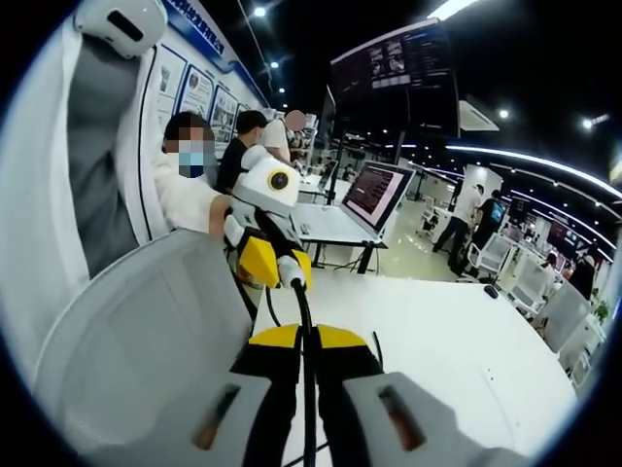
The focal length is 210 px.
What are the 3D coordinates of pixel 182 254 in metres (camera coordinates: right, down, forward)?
(-0.189, 0.030, 0.255)

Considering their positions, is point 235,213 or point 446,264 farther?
point 446,264

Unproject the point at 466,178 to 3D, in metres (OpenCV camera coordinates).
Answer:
(4.262, -1.529, 4.316)

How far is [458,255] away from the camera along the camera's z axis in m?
2.761

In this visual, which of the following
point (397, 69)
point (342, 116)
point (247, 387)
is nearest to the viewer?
point (247, 387)

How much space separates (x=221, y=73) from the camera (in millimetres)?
1734

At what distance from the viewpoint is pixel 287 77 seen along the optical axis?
3.114 m

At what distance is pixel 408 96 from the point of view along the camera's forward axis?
445 mm

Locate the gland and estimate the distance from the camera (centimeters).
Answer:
(292, 274), 15.5 centimeters

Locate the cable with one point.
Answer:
[303, 322]

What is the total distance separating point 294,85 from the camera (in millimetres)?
3389

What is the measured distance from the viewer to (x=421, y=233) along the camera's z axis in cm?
399.9

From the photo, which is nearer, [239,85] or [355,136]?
[239,85]

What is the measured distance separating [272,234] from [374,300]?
1.538 feet

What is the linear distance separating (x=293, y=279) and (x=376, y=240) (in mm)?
500

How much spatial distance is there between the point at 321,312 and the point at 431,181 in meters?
5.419

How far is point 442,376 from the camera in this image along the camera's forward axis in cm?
31.1

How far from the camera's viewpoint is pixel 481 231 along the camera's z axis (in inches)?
83.53

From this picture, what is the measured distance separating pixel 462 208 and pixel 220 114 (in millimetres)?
3872
